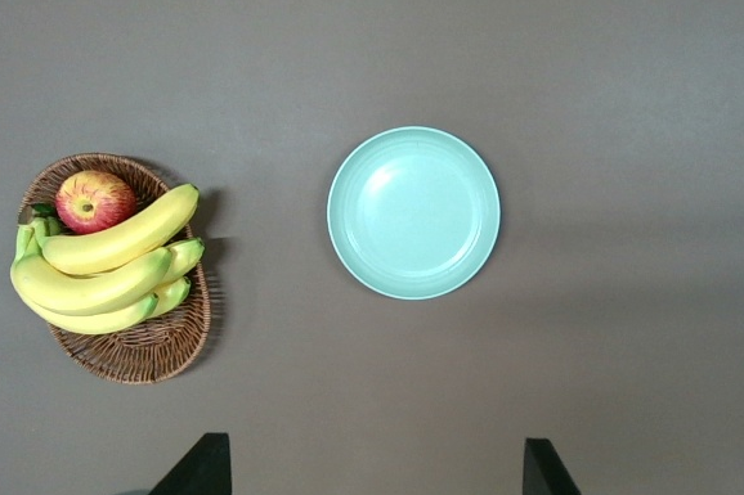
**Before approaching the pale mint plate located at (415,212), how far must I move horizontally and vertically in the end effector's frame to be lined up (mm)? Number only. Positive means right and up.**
16, 102

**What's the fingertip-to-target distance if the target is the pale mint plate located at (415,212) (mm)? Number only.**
450

